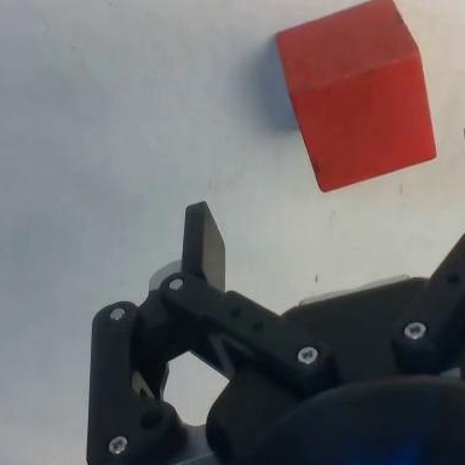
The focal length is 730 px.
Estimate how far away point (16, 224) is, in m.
0.36
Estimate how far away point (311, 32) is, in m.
0.30
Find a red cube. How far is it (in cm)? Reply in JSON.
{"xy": [351, 62], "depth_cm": 27.4}
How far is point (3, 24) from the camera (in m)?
0.30
